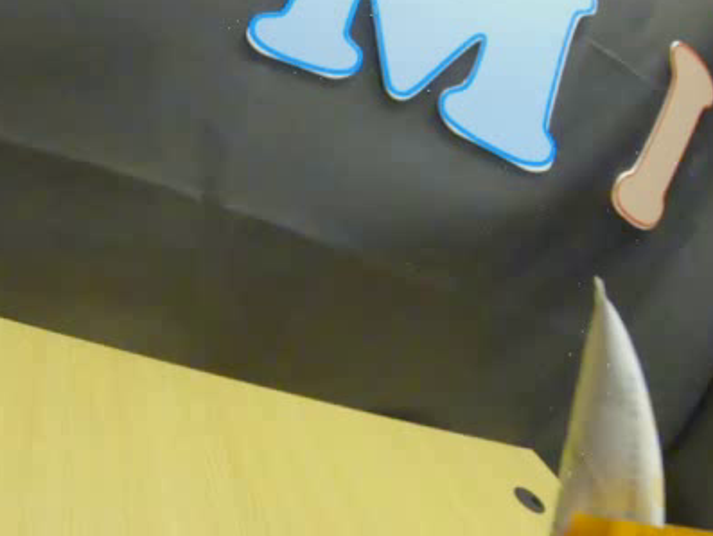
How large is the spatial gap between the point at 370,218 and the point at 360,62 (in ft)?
0.642

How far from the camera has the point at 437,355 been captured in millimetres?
762

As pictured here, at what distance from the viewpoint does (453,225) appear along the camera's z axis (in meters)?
0.710

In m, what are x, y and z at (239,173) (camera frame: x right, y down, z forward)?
(-0.116, -0.111, 0.581)

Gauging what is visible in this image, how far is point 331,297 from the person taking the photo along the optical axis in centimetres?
66.9

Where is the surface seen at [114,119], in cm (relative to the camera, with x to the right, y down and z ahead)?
(-22.4, -17.1, 51.1)

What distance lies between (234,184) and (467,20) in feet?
1.203

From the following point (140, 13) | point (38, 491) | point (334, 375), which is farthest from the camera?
point (334, 375)

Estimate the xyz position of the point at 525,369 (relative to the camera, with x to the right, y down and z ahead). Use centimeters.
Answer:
(26.5, 15.7, 83.8)

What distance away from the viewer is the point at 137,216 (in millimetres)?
550

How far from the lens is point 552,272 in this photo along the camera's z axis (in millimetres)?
801

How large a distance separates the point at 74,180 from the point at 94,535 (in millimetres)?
382

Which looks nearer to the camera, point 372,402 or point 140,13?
point 140,13

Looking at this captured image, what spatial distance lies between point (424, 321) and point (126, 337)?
1.216 feet

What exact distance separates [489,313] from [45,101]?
2.008ft

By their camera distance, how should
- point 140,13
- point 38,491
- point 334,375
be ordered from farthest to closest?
point 334,375 → point 140,13 → point 38,491

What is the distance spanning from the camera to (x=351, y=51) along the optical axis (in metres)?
0.588

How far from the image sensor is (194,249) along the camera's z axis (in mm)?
584

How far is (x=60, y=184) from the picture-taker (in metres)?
0.508

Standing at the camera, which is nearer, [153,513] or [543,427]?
[153,513]

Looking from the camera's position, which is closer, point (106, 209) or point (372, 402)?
point (106, 209)

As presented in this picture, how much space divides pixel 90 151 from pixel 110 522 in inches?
15.41

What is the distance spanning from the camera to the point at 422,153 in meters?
0.660
